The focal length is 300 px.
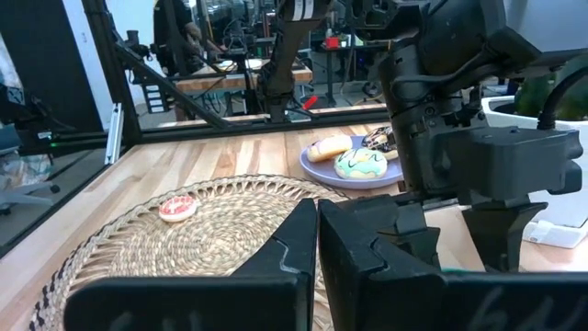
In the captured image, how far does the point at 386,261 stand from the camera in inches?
2.50

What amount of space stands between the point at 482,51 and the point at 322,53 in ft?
11.93

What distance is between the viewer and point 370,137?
54.9cm

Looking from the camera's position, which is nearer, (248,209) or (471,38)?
(471,38)

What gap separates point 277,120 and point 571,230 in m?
0.59

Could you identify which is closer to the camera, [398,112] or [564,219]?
[398,112]

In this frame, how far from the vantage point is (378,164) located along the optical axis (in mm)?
471

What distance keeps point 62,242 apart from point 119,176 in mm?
204

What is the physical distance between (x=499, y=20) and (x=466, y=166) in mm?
83

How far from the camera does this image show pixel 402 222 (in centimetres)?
20.3

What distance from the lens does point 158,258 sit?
341 mm

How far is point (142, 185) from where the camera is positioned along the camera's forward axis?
1.744ft

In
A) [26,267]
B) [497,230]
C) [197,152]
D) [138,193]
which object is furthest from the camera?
[197,152]

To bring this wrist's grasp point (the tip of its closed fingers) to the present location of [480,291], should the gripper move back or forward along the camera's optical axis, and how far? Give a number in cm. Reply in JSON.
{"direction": "back", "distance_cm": 7.5}

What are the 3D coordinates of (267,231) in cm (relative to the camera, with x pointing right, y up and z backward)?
(-3.2, -8.1, -37.4)

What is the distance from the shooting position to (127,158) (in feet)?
2.18

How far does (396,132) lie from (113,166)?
0.60 metres

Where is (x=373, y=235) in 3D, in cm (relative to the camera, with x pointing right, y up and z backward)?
(2.0, -1.8, -7.6)

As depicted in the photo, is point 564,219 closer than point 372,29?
No

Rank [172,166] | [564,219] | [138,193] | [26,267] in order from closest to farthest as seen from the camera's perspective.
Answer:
1. [564,219]
2. [26,267]
3. [138,193]
4. [172,166]

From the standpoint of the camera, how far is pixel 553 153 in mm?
162

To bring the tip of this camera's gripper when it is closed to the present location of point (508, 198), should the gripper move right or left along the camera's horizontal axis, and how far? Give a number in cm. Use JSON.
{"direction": "right", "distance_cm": 10.8}

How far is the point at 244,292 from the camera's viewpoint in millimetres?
34

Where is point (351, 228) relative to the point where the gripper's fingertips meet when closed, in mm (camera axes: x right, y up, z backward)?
(5, 2, 29)

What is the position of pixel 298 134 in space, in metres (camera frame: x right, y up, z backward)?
(0.011, 0.076, -0.720)

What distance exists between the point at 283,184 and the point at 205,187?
0.422 ft

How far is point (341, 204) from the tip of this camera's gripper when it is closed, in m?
0.10
